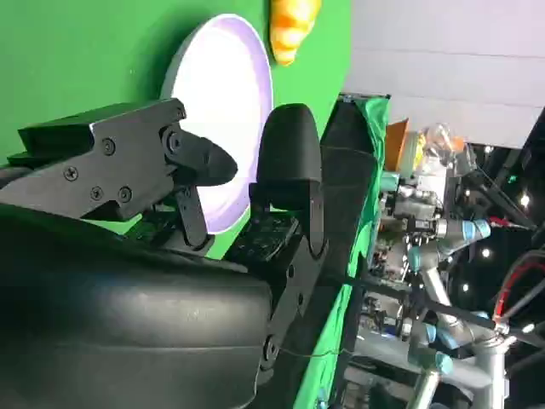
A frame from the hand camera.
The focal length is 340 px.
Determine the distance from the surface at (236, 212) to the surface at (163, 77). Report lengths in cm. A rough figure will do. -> around 16 centimeters
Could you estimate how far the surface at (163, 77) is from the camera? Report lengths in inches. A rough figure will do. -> around 11 inches
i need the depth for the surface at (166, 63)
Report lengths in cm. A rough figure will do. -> around 27 centimeters
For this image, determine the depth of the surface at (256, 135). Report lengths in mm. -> around 416 millimeters
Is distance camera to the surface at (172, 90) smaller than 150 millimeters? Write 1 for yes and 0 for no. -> 0
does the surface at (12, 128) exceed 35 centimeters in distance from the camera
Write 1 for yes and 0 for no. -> 0
